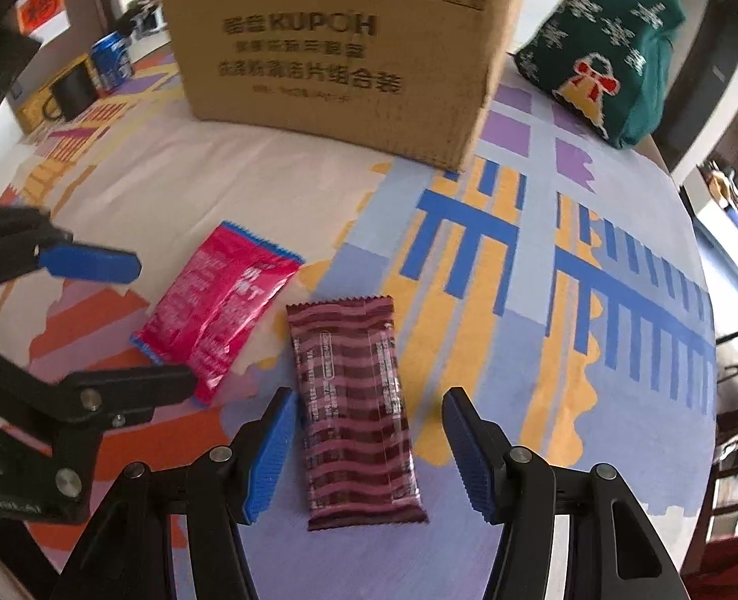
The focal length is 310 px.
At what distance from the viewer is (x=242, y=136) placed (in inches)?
7.83

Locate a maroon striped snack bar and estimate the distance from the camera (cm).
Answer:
(356, 417), 11.1 cm

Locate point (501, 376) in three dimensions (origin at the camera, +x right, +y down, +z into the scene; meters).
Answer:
(0.059, 0.034, 0.128)

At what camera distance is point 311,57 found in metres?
0.14

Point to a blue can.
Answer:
[112,61]

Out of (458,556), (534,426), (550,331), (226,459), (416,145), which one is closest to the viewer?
(226,459)

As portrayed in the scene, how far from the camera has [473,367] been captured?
0.13 metres

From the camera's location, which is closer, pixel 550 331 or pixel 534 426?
pixel 534 426

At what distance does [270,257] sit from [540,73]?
35.2cm

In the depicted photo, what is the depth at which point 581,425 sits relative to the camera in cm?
11.7

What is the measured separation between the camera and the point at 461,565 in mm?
90

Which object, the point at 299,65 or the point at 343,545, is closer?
the point at 343,545

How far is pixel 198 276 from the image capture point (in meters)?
0.13

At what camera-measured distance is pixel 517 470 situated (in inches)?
2.64

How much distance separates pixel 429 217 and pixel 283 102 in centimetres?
12.5

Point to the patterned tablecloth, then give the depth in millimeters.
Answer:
[543, 345], 135 millimeters

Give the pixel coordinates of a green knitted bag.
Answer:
[614,46]

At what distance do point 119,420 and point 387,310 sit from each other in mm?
107

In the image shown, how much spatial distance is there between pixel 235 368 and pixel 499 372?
0.12 m

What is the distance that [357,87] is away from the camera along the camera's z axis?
148 mm

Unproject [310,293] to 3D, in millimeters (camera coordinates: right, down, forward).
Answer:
(-27, -3, 144)
